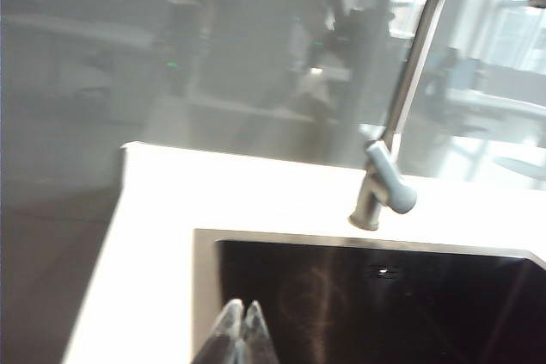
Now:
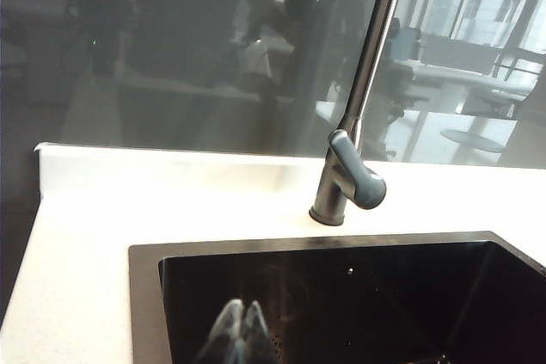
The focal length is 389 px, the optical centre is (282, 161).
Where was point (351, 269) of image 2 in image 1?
[383, 271]
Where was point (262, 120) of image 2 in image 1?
[309, 133]
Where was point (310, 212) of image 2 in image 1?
[350, 218]
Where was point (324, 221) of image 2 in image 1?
[361, 226]
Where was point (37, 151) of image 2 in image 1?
[123, 149]
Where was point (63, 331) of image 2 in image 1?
[140, 281]
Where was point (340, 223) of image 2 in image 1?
[375, 228]
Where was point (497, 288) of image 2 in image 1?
[531, 304]
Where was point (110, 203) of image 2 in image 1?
[178, 195]
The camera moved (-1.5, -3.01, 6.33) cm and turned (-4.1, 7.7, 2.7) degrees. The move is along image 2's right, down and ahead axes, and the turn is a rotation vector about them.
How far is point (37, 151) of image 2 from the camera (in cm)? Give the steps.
In image 1: (123, 149)
Lens distortion: small
Without the rotation = (123, 149) rotated by (4.1, -7.7, -2.7) degrees = (56, 129)
Shift in y = 129 - 151 = -22 px
Pixels from centre = 129 - 161 = -32 px
Depth = (focal length · move down - pixels from centre · move ahead) / shift = (389 · (-3.01) - (-32) · 6.33) / (-22) = (-1170.89 - (-202.56)) / (-22) = -968.33 / (-22) = 44.0 cm
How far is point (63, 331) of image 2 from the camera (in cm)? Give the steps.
In image 1: (140, 281)
Lens distortion: small
Without the rotation = (140, 281) rotated by (4.1, -7.7, -2.7) degrees = (87, 265)
Shift in y = 265 - 331 = -66 px
Pixels from centre = 265 - 161 = 104 px
Depth = (focal length · move down - pixels from centre · move ahead) / shift = (389 · (-3.01) - 104 · 6.33) / (-66) = (-1170.89 - 658.32) / (-66) = -1829.21 / (-66) = 27.7 cm
